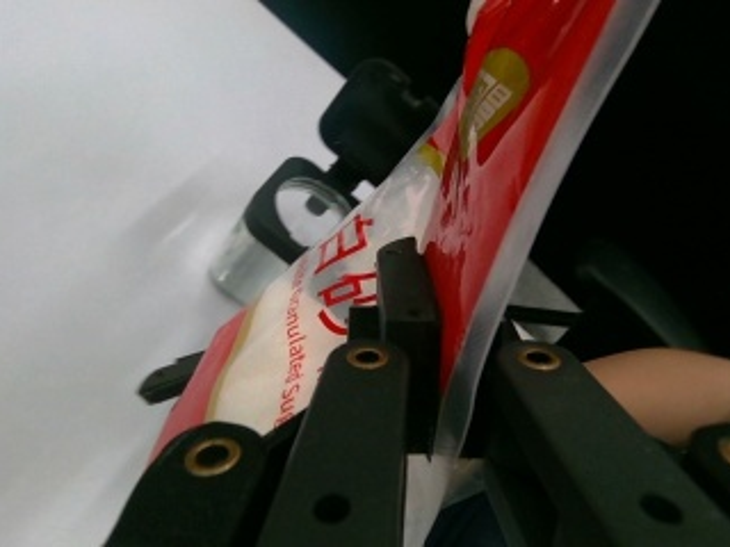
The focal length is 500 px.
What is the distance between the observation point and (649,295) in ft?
1.667

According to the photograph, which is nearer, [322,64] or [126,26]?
[126,26]

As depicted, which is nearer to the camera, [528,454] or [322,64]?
[528,454]

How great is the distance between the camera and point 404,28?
1003 mm

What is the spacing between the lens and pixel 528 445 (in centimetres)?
6.4

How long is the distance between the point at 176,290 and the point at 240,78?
231 millimetres

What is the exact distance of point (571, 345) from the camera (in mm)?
549

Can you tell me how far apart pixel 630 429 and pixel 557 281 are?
1.480 m

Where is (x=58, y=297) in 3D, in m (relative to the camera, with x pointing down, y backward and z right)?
(0.014, -0.280, -0.174)

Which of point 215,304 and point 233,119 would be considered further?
point 233,119

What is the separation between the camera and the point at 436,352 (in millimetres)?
85

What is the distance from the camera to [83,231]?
1.002ft

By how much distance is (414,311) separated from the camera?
0.286 ft

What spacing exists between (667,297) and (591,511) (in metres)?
0.569

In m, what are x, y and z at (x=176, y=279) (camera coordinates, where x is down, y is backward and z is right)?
(0.004, -0.325, -0.123)

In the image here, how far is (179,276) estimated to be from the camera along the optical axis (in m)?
0.327

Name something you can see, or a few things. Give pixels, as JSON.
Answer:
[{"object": "pouch", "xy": [482, 172]}]

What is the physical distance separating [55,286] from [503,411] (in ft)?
0.945
